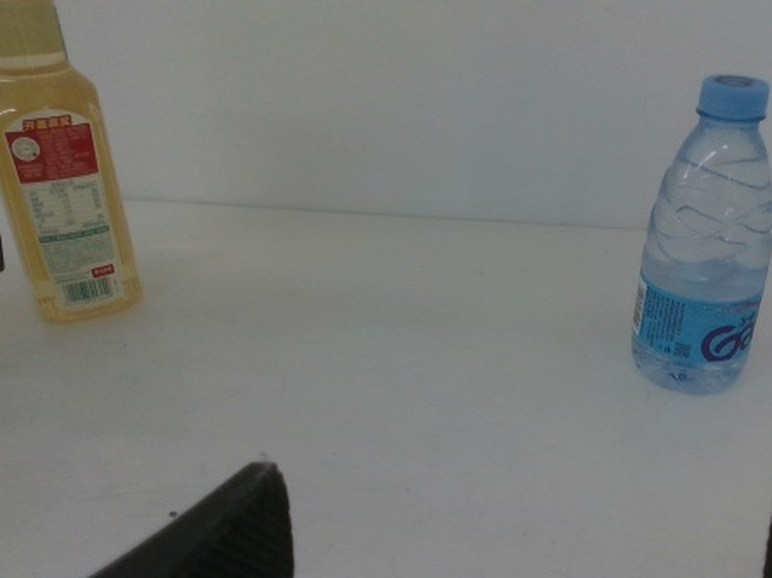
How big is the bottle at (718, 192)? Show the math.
Physical span ≈ 16.4 cm
Edge pixels: (679, 389), (741, 77)
Apparent span = √((741 - 679)² + (389 - 77)²) = 318 px
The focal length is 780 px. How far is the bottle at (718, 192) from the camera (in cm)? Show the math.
Depth = focal length × physical span / apparent span = 780 × 16.4 / 318 = 40.2 cm
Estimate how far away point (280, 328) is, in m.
0.476
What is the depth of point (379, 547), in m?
0.329
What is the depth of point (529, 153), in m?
0.609
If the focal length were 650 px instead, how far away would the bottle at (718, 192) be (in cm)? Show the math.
Depth = focal length × physical span / apparent span = 650 × 16.4 / 318 = 33.5 cm
